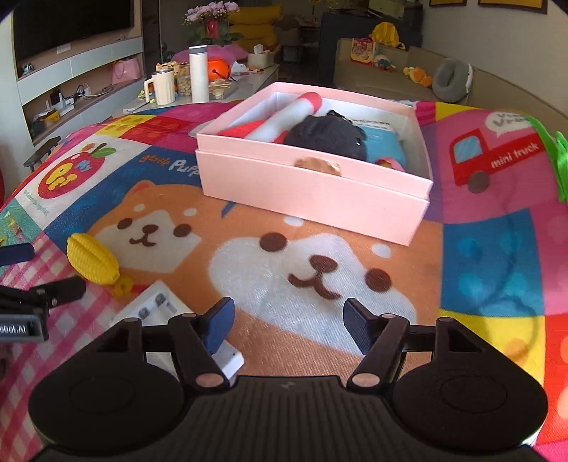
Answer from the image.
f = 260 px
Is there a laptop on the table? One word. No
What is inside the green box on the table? The box is pink, not green; it holds assorted items.
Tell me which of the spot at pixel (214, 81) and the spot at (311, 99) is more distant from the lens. The spot at pixel (214, 81)
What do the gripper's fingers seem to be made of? Black plastic or rubber
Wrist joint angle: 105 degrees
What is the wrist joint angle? 105 degrees
